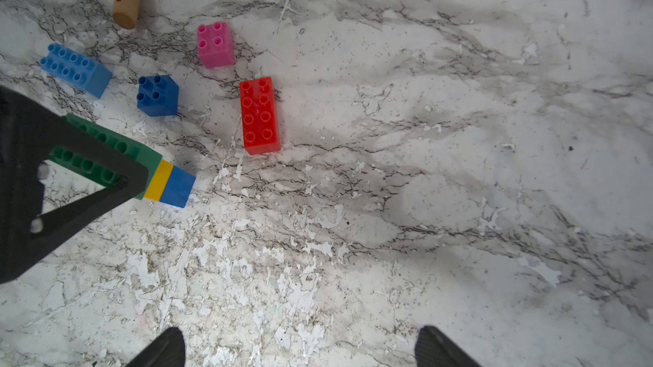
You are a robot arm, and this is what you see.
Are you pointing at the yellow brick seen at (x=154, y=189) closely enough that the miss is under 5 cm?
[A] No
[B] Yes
[A] No
